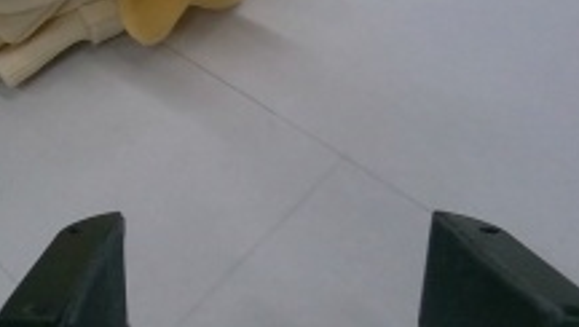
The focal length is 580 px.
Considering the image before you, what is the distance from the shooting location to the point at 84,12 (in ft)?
0.646

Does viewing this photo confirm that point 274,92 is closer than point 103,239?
No

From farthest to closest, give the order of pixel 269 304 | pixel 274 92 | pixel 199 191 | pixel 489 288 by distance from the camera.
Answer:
pixel 274 92 → pixel 199 191 → pixel 269 304 → pixel 489 288

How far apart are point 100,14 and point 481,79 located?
12.7 cm

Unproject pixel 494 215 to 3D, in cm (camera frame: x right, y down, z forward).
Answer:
(5.6, 1.5, 16.7)

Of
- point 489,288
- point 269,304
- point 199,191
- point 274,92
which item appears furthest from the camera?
point 274,92

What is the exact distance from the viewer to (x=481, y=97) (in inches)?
7.56

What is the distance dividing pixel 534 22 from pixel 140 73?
13.4cm

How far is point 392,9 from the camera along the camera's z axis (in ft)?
0.710

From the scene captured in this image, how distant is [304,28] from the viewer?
212 mm

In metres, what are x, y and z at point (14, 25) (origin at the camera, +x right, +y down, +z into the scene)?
(-0.091, -0.046, 0.188)

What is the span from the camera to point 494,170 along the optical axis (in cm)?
17.7

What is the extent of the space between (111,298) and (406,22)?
15.9 cm

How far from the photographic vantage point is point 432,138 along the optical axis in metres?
0.183

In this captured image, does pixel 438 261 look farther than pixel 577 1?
No

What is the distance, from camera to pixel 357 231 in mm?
165

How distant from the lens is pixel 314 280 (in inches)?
6.17

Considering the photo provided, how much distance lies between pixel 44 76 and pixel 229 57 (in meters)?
0.066

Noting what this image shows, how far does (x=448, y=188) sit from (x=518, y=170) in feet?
0.069

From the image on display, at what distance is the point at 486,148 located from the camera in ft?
0.593

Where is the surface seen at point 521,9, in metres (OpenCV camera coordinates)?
(0.078, -0.052, 0.214)
